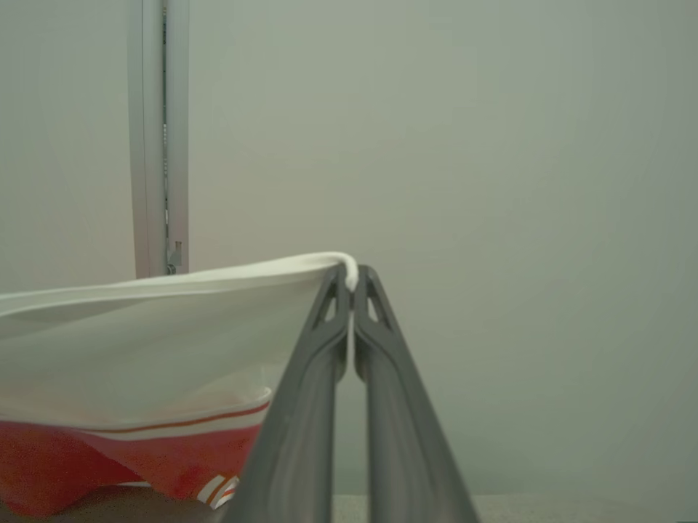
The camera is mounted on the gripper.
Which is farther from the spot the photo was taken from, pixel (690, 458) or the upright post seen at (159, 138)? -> Pixel (690, 458), I'd say.
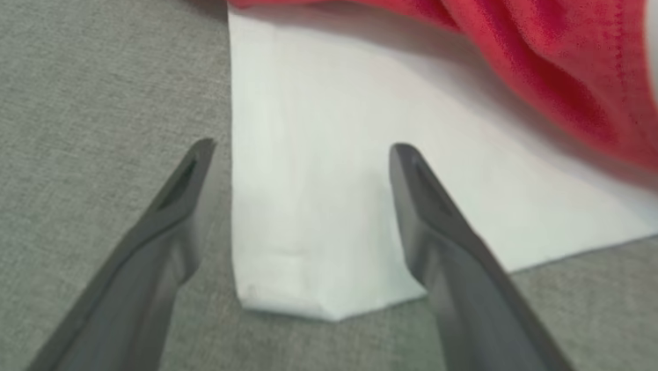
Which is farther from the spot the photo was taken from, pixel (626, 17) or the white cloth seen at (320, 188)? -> The white cloth seen at (320, 188), I'd say.
